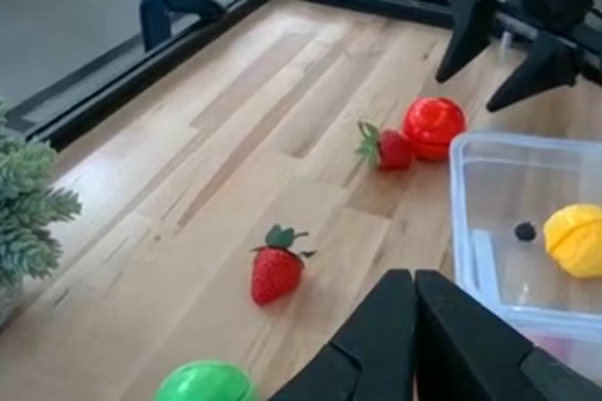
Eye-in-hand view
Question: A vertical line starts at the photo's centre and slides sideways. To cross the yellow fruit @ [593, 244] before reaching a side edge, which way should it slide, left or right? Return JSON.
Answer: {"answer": "right"}

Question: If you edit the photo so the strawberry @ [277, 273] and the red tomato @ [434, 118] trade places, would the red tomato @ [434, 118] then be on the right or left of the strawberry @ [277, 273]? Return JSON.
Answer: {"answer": "left"}

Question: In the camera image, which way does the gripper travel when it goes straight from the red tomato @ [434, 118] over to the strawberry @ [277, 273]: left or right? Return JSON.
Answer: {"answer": "left"}

